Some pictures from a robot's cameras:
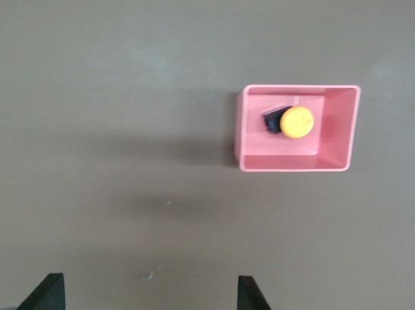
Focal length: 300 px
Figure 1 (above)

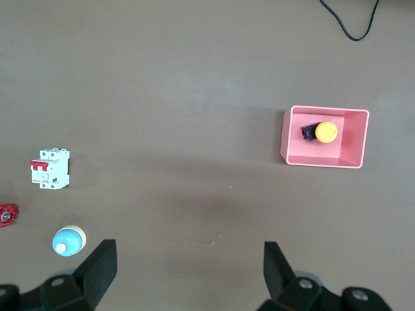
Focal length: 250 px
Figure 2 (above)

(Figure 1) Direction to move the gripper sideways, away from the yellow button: left.
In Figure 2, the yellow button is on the right.
